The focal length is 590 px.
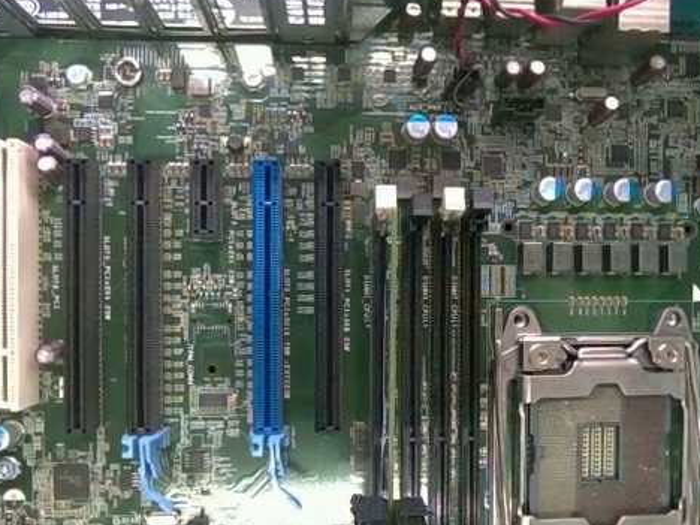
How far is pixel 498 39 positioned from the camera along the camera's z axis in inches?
8.25

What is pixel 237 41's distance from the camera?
0.206 m

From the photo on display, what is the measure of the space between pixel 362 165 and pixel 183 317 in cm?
8.1

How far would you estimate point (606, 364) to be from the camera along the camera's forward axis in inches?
7.84

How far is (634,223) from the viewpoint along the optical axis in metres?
0.209

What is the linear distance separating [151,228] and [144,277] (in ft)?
0.055

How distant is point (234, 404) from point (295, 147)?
0.091 metres

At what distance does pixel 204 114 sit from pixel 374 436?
12.5 cm

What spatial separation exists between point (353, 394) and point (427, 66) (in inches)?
4.48

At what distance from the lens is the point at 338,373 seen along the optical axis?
201mm

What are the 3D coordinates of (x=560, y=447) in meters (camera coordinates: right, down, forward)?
(0.074, 0.065, 0.201)

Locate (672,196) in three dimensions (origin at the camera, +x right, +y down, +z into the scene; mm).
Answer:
(114, -23, 206)

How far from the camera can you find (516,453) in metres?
0.201

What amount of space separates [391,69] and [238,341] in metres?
0.108

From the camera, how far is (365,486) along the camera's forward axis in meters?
0.200

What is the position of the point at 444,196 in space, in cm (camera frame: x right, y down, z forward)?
(3.0, -2.1, 18.8)

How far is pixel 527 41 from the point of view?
21.0 centimetres

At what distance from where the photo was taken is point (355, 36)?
20.9 cm

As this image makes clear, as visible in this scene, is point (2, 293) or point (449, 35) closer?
point (2, 293)
